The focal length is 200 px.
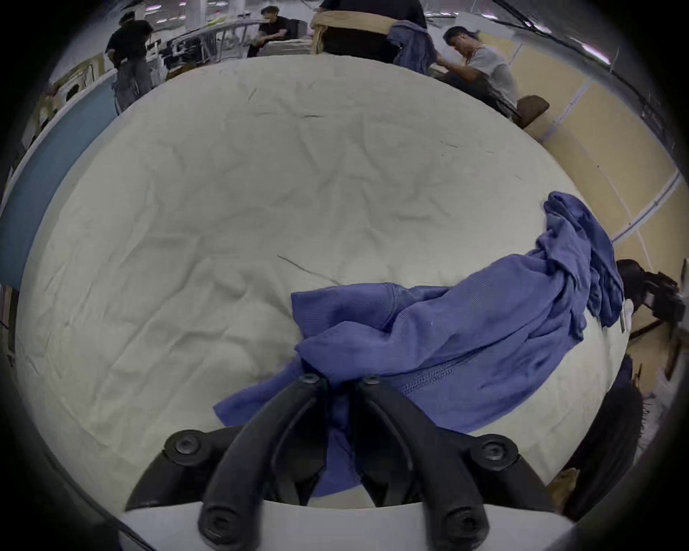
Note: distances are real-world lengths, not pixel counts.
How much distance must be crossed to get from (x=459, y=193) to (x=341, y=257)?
13.1cm

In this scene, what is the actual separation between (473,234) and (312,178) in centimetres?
13.3

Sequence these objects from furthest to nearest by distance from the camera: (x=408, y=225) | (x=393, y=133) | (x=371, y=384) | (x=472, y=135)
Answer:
(x=472, y=135) → (x=393, y=133) → (x=408, y=225) → (x=371, y=384)

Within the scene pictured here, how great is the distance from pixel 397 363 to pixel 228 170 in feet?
0.58

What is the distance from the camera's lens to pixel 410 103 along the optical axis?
0.25 metres

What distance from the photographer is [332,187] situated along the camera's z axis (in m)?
0.14

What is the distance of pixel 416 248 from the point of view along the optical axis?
5.07 inches

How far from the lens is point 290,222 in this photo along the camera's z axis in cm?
12.0

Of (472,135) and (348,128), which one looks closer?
(348,128)

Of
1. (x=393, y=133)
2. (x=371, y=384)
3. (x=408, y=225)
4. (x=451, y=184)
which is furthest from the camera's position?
(x=393, y=133)

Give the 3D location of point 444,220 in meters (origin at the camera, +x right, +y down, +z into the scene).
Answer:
(0.076, -0.043, 0.141)

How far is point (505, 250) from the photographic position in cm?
14.4

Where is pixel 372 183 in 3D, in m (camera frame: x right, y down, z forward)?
(0.021, -0.070, 0.143)

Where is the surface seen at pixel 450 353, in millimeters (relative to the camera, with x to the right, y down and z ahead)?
(68, 50, 114)

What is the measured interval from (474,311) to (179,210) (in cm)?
21.3

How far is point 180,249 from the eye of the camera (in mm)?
102

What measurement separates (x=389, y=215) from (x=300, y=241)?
0.06 m

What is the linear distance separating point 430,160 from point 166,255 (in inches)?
9.44

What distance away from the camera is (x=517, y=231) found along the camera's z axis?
0.529 feet

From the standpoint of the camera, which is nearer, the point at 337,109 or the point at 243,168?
the point at 243,168

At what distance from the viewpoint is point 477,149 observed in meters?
0.22

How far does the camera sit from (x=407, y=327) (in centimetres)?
10.5

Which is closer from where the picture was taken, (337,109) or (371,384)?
(371,384)
